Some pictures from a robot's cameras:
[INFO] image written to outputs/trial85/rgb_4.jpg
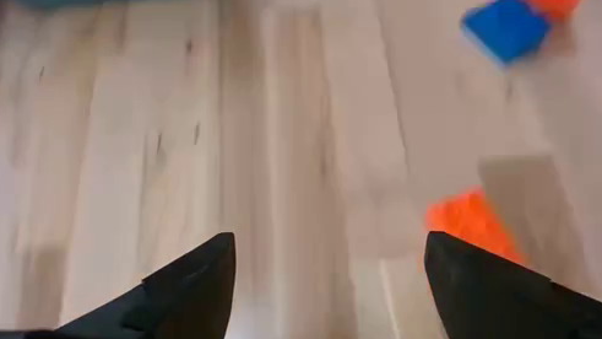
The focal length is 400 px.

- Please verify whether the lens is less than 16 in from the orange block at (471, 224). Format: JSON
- {"value": true}
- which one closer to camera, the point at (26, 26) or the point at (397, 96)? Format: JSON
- {"value": "point at (397, 96)"}
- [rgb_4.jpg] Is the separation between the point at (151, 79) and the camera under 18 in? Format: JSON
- {"value": true}
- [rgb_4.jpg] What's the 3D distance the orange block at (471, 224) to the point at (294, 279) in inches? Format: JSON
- {"value_in": 4.1}
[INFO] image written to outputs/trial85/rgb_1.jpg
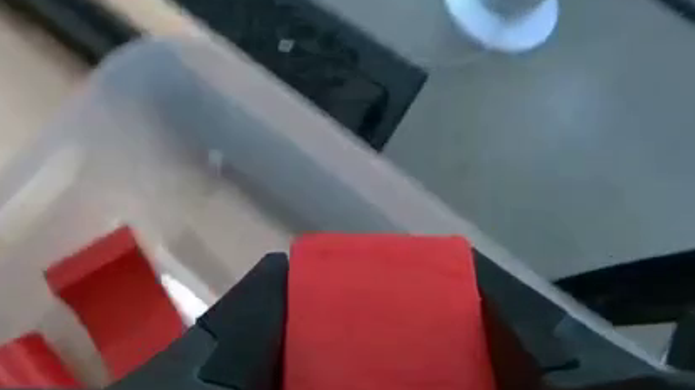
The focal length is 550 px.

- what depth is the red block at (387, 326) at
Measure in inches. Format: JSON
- {"value_in": 3.2}
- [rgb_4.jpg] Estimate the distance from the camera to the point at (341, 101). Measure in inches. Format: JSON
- {"value_in": 11.0}
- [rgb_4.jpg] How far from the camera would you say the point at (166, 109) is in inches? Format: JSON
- {"value_in": 11.3}
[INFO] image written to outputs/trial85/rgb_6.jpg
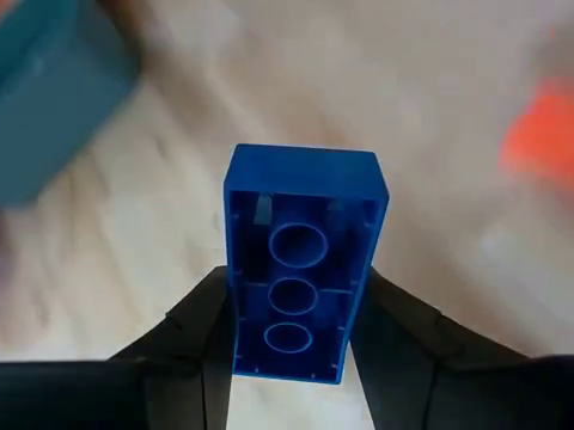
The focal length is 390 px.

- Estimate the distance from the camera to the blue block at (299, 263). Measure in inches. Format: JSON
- {"value_in": 3.3}
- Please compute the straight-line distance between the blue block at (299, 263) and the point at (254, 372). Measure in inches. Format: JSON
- {"value_in": 1.6}
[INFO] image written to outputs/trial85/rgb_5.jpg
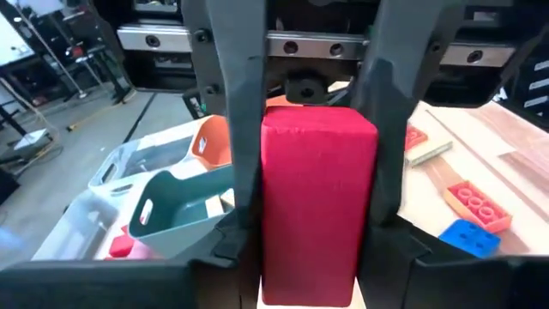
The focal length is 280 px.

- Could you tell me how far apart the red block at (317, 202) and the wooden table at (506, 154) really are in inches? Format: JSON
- {"value_in": 17.2}
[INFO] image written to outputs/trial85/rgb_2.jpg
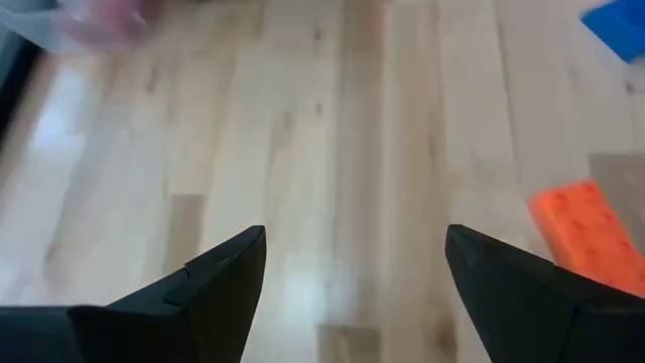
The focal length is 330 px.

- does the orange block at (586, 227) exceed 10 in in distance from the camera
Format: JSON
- {"value": false}
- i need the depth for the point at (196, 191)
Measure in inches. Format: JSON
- {"value_in": 10.0}
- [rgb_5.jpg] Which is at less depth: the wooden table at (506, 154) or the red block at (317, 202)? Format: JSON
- {"value": "red block"}
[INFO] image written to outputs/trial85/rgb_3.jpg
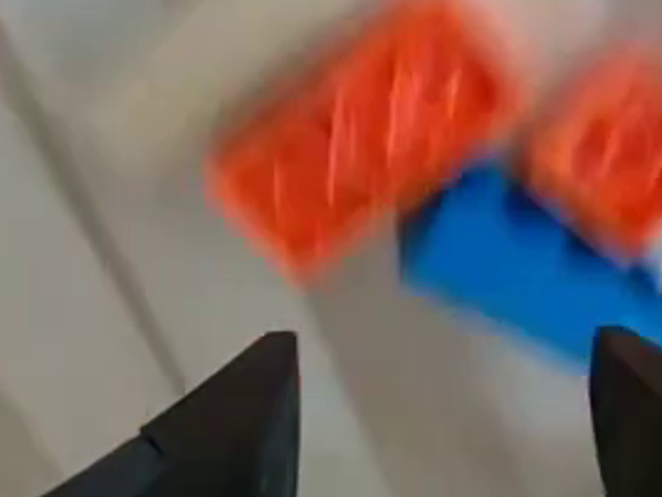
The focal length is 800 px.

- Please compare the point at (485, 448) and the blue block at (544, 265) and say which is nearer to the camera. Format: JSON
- {"value": "blue block at (544, 265)"}
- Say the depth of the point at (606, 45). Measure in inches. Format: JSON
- {"value_in": 7.0}
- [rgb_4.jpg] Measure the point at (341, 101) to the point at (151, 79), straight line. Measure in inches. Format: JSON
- {"value_in": 5.6}
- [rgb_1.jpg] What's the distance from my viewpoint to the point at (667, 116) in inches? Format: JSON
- {"value_in": 56.7}
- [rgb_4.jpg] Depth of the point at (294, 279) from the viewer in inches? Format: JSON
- {"value_in": 9.2}
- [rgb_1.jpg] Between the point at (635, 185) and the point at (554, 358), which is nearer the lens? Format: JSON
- {"value": "point at (554, 358)"}
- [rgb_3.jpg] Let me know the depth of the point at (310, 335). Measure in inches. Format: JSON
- {"value_in": 8.6}
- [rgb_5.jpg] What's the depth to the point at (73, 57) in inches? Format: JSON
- {"value_in": 157.5}
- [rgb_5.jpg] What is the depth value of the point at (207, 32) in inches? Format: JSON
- {"value_in": 4.0}
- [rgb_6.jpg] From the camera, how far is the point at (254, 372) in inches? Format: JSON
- {"value_in": 4.1}
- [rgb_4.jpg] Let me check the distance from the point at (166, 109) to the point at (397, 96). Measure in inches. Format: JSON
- {"value_in": 6.5}
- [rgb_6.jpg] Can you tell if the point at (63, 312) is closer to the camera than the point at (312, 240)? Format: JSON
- {"value": false}
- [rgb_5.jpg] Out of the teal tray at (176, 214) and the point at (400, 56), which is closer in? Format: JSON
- {"value": "point at (400, 56)"}
